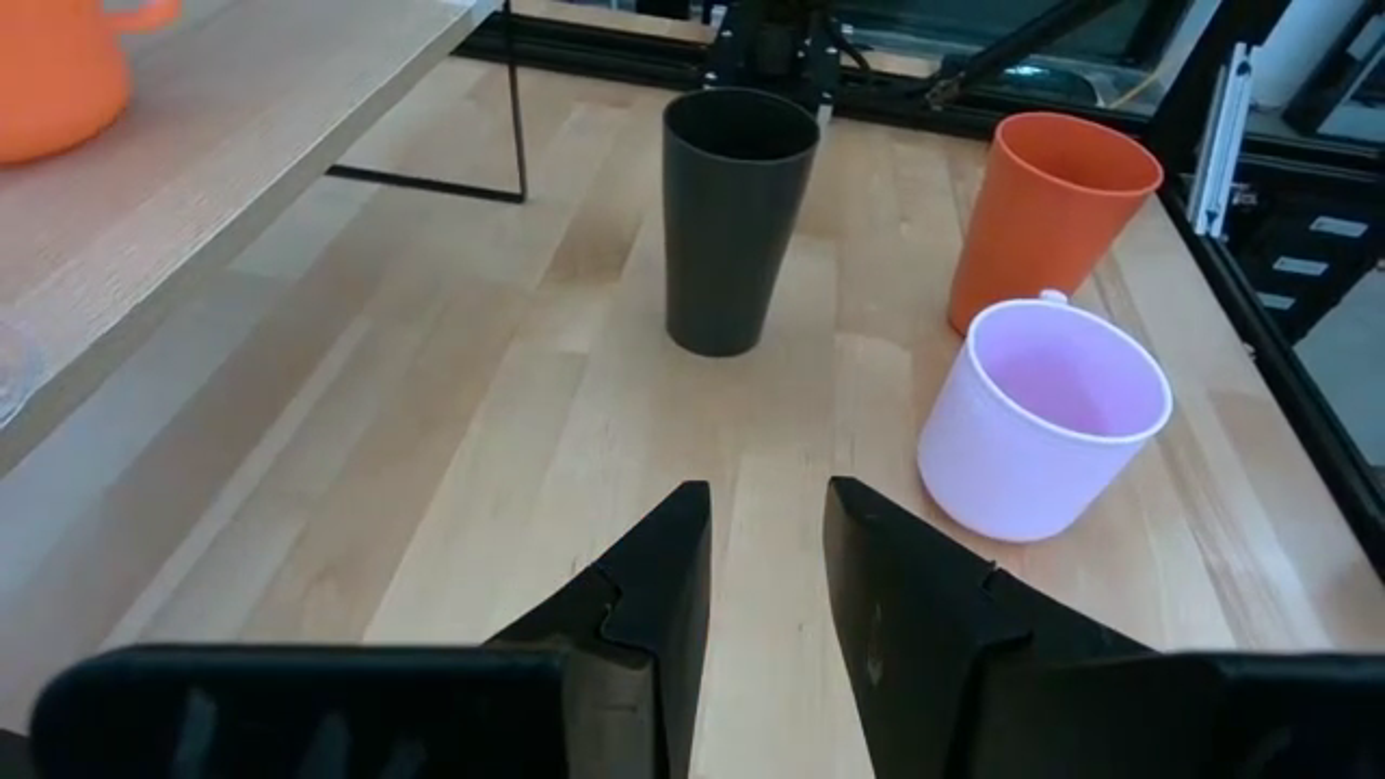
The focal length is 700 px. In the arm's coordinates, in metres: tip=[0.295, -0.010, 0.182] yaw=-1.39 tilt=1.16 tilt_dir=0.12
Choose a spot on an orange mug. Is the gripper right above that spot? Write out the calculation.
Orange mug: at (66, 72)
Spot straight below the gripper: below the picture
Offset right in the picture ~ -0.216 m
Offset up in the picture ~ 0.172 m
Picture right, in the arm's axes = (cos(yaw), sin(yaw)) = (cos(-1.39), sin(-1.39)) = (0.180, -0.984)
Picture up, in the arm's axes = (-sin(yaw), cos(yaw)) = (0.984, 0.180)
Move = offset right * picture right + offset up * picture up = -0.216 * (0.180, -0.984) + 0.172 * (0.984, 0.180) = (0.130, 0.244) m
Goal = tip + move = (0.295, -0.010) + (0.130, 0.244) = (0.425, 0.234) m
Distance to move = sqrt(0.130**2 + 0.244**2) = 0.276 m
Lined up (within 0.02 m)? 0.276 >= 0.02, so no
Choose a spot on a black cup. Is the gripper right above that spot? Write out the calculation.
Black cup: at (739, 133)
Spot straight below the gripper: below the picture
Offset right in the picture ~ 0.019 m
Offset up in the picture ~ 0.300 m
Picture right, in the arm's axes = (cos(yaw), sin(yaw)) = (cos(-1.39), sin(-1.39)) = (0.180, -0.984)
Picture up, in the arm's axes = (-sin(yaw), cos(yaw)) = (0.984, 0.180)
Move = offset right * picture right + offset up * picture up = 0.019 * (0.180, -0.984) + 0.300 * (0.984, 0.180) = (0.299, 0.035) m
Goal = tip + move = (0.295, -0.010) + (0.299, 0.035) = (0.594, 0.025) m
Distance to move = sqrt(0.299**2 + 0.035**2) = 0.301 m
Lined up (within 0.02 m)? 0.301 >= 0.02, so no
